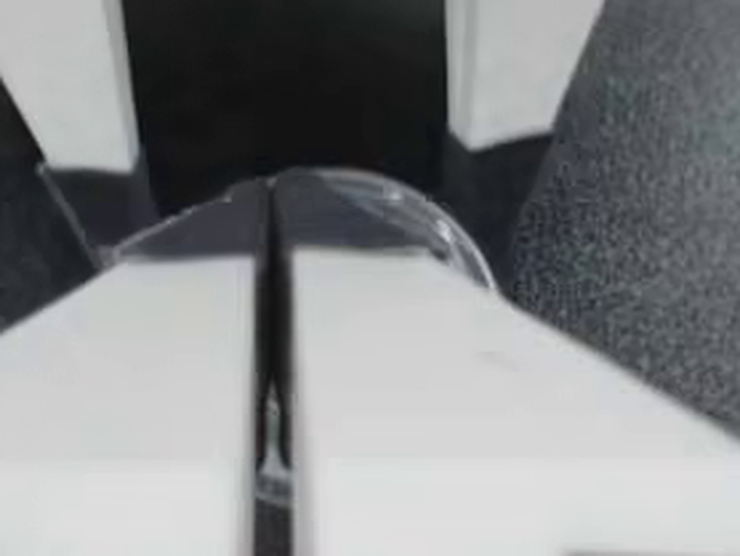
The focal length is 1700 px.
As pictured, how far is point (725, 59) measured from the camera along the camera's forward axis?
10.73 inches

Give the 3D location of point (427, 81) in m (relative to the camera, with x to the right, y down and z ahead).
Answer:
(0.009, -0.031, 0.269)

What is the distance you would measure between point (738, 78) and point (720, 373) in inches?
2.00

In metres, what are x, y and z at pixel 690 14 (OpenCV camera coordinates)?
(0.052, -0.043, 0.276)

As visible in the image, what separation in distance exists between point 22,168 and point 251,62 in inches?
1.57

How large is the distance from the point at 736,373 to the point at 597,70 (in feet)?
0.178

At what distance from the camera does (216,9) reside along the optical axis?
271 mm

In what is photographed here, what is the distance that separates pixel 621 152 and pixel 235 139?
0.060 metres

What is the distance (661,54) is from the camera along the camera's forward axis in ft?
0.895

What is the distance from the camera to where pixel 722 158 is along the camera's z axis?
265mm

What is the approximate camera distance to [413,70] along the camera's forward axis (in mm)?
269

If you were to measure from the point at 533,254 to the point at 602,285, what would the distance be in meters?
0.011

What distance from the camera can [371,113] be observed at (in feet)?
0.869

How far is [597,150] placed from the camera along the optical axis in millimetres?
265

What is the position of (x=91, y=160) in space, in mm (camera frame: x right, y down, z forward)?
(-35, -15, 210)

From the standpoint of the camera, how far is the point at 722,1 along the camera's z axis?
27.7 centimetres

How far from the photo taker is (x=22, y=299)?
0.816 feet
